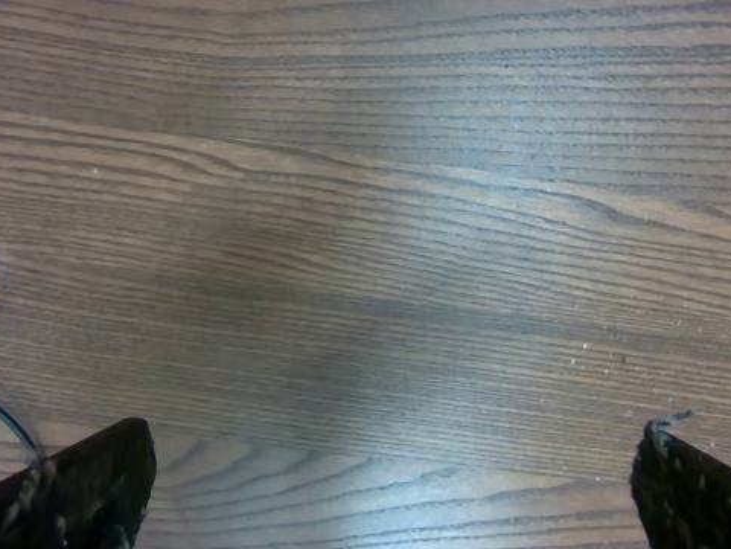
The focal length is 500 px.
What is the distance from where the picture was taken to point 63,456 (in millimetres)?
77

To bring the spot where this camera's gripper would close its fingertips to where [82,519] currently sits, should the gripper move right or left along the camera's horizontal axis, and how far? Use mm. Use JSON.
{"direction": "left", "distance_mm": 50}

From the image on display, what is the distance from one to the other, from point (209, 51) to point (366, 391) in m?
0.192

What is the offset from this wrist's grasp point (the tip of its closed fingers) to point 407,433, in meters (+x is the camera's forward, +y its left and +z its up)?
(0.180, -0.018, -0.055)

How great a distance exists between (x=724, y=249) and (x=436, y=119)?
17.0 cm

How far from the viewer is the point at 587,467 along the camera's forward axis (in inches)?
10.78

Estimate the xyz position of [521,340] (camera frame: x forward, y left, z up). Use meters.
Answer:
(0.264, -0.085, -0.036)

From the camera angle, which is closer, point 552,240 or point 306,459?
point 552,240

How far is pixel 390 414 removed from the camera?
27.4cm

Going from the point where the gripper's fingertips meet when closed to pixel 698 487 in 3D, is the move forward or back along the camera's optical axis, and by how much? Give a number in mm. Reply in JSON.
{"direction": "back", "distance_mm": 23}

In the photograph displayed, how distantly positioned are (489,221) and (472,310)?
4.8 centimetres

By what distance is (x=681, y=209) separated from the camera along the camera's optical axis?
0.250m

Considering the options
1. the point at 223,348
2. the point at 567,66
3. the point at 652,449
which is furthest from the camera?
the point at 223,348

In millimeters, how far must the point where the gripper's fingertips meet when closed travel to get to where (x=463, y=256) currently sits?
176

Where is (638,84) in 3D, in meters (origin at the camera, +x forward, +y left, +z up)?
(0.242, -0.140, 0.097)

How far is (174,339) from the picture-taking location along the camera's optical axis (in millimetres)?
272

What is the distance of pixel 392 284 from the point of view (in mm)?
262

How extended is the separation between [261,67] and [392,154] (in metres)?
0.077

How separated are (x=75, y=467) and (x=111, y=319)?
21.6 centimetres

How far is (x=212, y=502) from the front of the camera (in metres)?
0.286

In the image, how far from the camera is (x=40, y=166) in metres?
0.261

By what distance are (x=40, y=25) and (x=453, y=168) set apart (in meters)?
0.214

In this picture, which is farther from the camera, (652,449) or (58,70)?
(58,70)

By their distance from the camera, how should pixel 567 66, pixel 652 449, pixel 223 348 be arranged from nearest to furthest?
pixel 652 449, pixel 567 66, pixel 223 348

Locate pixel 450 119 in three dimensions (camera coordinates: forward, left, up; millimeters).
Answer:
(249, -43, 78)

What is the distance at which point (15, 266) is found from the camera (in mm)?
270
